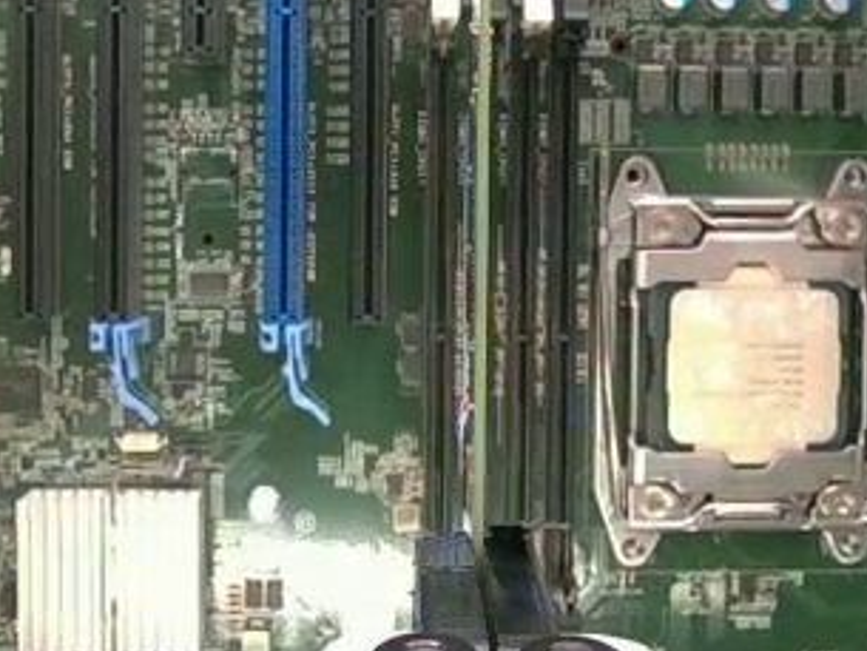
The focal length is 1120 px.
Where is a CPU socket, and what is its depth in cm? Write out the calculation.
Pixel: (749, 413)
Edges: (744, 198), (749, 531)
Apparent size = √((749 - 744)² + (531 - 198)²) = 333 px
Actual size ≈ 8.3 cm
Depth = focal length · actual size / apparent size = 1120 · 8.3 / 333 = 27.9 cm
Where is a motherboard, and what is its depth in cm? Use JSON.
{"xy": [319, 214], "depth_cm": 27.9}
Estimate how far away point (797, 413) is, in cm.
27.8
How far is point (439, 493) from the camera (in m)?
0.28
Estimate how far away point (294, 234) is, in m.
0.28
